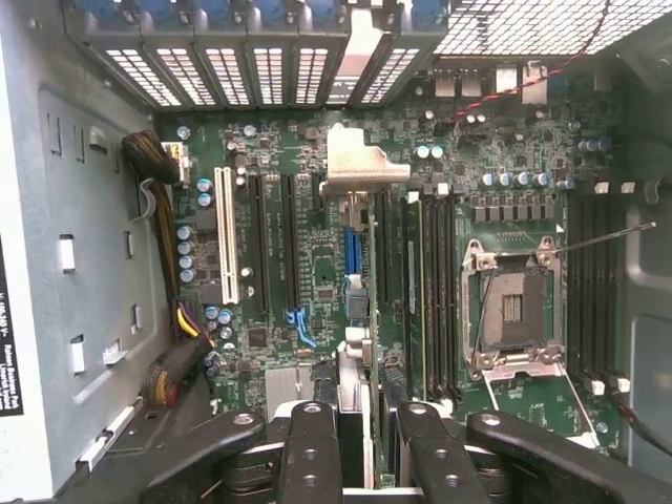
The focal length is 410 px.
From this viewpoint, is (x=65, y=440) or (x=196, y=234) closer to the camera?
(x=65, y=440)

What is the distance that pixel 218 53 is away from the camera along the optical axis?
176 millimetres

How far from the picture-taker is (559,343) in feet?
1.00

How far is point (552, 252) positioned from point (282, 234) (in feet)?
0.64

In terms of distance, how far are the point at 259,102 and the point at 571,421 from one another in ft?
1.06

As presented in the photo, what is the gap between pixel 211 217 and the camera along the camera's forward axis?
0.26 meters

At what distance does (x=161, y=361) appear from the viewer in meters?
0.21

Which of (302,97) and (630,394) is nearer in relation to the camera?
(302,97)

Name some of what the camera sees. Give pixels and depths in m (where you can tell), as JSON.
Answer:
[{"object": "motherboard", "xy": [284, 137], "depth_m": 0.272}, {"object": "gpu", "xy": [359, 284]}]

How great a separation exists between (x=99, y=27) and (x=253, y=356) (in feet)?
0.66

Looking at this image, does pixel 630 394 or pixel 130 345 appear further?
pixel 630 394

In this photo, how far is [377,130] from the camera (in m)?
0.28

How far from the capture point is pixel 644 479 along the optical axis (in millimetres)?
77

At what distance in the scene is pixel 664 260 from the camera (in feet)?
0.92

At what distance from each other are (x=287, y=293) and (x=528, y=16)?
0.673 ft

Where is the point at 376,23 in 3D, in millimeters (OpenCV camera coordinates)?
(17, -95, 167)

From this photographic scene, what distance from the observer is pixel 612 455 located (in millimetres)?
318

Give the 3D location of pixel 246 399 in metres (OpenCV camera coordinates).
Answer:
(-0.061, 0.097, 0.282)
